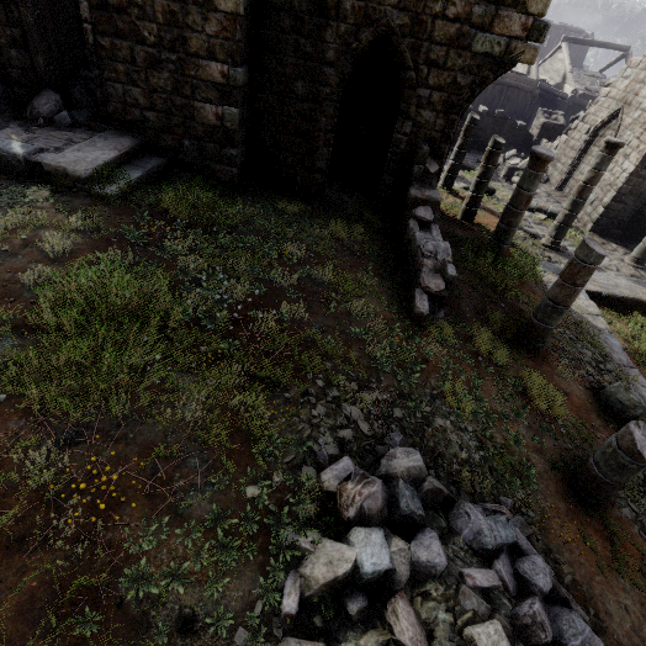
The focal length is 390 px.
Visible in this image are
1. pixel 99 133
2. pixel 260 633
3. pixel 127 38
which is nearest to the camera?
pixel 260 633

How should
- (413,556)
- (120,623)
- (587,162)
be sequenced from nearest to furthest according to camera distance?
1. (120,623)
2. (413,556)
3. (587,162)

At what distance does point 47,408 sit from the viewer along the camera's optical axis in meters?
3.95

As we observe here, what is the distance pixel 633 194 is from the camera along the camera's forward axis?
15.5m

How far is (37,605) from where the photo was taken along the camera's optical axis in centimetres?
297

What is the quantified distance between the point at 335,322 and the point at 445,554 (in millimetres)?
3554

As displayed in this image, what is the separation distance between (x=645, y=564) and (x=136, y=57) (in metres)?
12.6

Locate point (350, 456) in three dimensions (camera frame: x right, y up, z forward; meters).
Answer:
(0.35, -1.67, 4.99)

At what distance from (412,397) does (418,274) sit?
2756mm

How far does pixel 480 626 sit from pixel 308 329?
3.92m

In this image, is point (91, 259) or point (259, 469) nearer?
point (259, 469)

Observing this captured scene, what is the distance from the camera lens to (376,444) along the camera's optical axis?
17.6 feet

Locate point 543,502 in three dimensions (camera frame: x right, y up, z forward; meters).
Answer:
(3.22, -2.61, 5.77)

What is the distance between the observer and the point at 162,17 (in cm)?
765

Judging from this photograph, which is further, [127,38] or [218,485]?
[127,38]

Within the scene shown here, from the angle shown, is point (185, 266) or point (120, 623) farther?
point (185, 266)

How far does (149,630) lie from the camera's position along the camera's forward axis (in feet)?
10.3

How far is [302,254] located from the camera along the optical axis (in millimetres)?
7702

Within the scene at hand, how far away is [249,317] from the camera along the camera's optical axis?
6.00 m

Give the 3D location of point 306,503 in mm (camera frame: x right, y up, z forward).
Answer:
(-172, -1895, 4210)

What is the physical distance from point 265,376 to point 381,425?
1.76 meters

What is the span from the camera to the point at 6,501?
3260 millimetres

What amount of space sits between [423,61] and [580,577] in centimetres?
962
